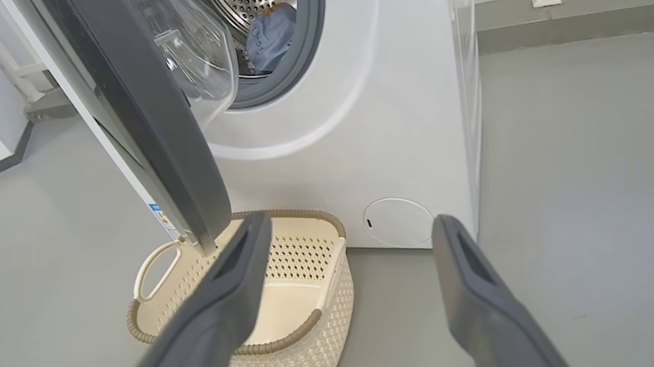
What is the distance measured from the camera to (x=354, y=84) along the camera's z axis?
1.537ft

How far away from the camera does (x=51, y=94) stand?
1.584 meters

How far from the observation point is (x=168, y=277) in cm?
59.2

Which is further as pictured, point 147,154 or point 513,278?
point 513,278

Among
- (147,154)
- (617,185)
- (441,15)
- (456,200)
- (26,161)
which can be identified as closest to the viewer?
(147,154)

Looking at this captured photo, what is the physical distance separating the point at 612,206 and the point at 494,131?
269 mm

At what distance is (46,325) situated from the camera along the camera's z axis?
0.765 m

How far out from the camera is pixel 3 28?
142.8 centimetres

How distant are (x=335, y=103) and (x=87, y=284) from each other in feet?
2.152

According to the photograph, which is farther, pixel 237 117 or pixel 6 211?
pixel 6 211

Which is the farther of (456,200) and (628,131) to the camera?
(628,131)

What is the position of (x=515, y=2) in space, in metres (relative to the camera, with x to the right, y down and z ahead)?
(0.483, -0.464, 0.997)

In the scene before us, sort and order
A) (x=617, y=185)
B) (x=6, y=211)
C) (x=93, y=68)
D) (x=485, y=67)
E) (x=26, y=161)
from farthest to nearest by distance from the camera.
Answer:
1. (x=26, y=161)
2. (x=6, y=211)
3. (x=485, y=67)
4. (x=617, y=185)
5. (x=93, y=68)

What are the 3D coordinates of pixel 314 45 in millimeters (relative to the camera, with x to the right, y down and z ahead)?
(-15, -158, 459)

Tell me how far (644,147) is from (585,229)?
21.9cm

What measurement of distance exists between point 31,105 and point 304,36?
159.1cm

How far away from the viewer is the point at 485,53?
39.99 inches

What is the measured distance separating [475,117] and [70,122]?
163.4 centimetres

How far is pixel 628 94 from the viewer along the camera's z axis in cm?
75.5

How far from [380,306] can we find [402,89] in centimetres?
29.7

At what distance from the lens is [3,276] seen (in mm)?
950

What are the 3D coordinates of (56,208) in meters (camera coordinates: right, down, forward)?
(-0.736, 0.067, 1.121)

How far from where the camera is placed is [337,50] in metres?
0.452
